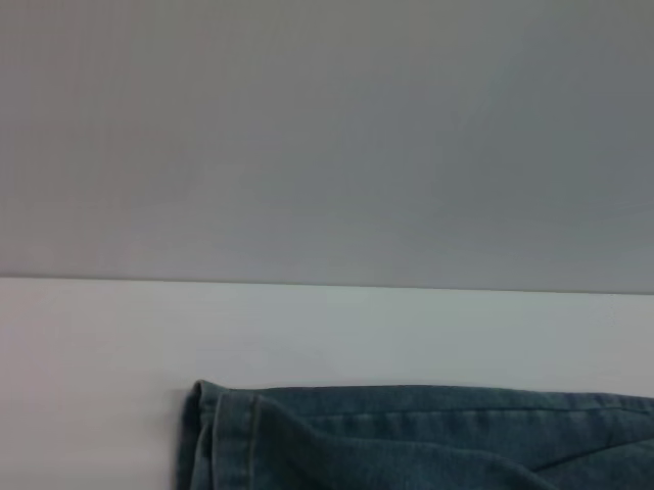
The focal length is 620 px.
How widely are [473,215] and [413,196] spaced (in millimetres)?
47

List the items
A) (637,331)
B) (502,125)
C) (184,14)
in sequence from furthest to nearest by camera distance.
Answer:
(637,331) → (502,125) → (184,14)

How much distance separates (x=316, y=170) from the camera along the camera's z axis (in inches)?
12.52

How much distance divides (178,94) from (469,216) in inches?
7.53

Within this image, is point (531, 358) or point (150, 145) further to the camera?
point (531, 358)

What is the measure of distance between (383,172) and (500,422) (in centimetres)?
14.5

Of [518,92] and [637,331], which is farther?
[637,331]

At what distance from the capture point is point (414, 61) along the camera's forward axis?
0.279 meters

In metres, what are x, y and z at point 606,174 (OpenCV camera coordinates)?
(0.169, -0.044, 0.370)

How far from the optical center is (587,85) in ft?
1.025

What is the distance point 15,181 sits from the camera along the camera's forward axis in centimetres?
28.1

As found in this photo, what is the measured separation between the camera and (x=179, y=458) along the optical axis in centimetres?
28.7

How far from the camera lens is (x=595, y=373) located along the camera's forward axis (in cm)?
39.7

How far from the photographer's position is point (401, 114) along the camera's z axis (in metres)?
0.301

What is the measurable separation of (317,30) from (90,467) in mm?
209

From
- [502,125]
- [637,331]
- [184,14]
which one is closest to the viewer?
[184,14]

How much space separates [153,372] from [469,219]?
201mm

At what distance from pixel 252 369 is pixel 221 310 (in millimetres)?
42

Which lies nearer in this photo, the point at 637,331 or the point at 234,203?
the point at 234,203

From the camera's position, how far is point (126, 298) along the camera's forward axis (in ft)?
1.127

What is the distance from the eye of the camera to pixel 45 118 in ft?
0.848

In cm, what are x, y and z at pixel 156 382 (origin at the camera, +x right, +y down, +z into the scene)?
(-8.2, 6.7, 31.3)

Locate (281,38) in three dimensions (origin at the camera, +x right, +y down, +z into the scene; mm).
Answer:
(-16, -85, 254)
